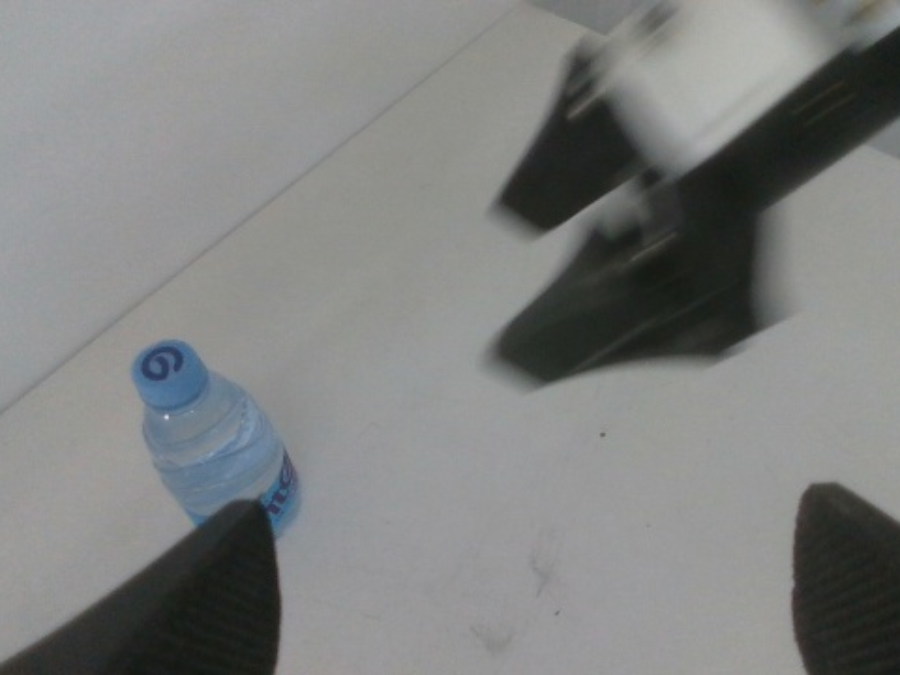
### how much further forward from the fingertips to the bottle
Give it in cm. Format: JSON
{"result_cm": 29.1}

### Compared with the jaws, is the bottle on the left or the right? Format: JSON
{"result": "left"}

